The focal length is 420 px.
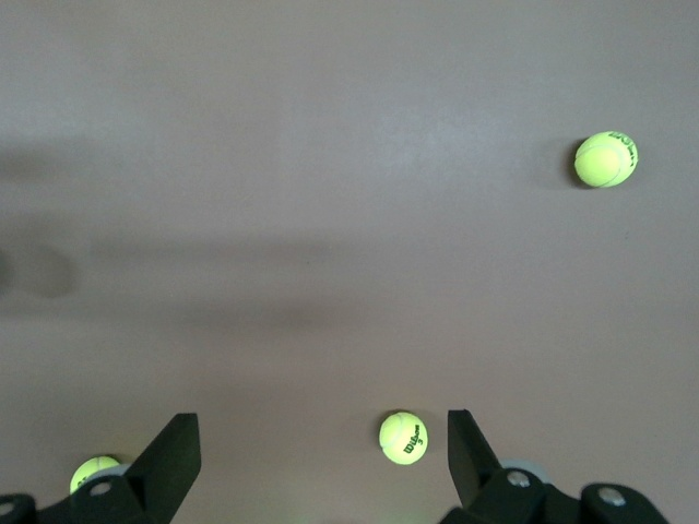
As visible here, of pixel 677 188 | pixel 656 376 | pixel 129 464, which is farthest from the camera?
pixel 129 464

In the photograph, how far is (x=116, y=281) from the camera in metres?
0.600

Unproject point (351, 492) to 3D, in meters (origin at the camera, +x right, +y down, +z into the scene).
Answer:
(-0.001, 0.358, 0.655)

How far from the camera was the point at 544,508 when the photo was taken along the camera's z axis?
9.8cm

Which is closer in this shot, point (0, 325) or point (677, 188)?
point (677, 188)

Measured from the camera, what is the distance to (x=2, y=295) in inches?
24.00

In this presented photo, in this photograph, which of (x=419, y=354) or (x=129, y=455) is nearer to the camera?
(x=419, y=354)

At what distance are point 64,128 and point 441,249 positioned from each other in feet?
1.747

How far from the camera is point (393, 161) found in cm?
55.5

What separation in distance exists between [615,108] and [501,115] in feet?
0.471

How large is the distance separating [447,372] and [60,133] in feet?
2.058

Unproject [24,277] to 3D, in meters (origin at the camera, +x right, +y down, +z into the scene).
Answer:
(-0.472, 0.020, 0.603)

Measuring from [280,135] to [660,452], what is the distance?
0.717 meters

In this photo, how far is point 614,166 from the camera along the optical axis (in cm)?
49.2

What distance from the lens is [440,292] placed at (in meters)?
0.588

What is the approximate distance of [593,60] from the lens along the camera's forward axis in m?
0.523

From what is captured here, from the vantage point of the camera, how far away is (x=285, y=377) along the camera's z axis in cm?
62.0

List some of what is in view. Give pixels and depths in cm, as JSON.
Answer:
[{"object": "ball", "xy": [403, 438], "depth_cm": 57.5}]
